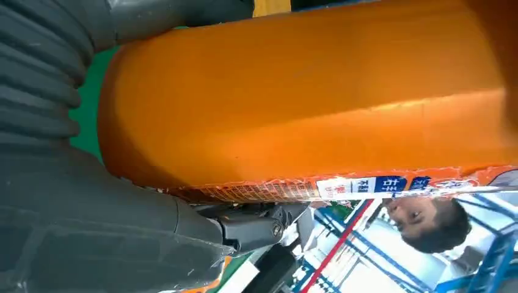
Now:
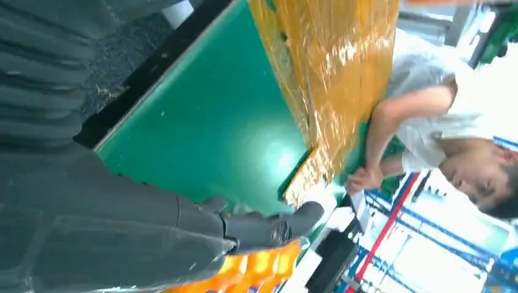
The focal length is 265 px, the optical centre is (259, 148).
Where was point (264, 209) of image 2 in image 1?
hidden
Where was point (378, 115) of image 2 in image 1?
hidden
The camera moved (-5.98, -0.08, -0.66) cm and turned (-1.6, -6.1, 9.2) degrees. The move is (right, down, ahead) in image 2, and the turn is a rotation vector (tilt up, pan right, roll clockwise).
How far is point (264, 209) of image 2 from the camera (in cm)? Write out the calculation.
Same point in image 1: hidden, so can't triangulate
Depth ~ 52.9 cm
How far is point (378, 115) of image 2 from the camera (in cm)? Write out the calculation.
Same point in image 1: hidden, so can't triangulate
Depth ~ 76.0 cm
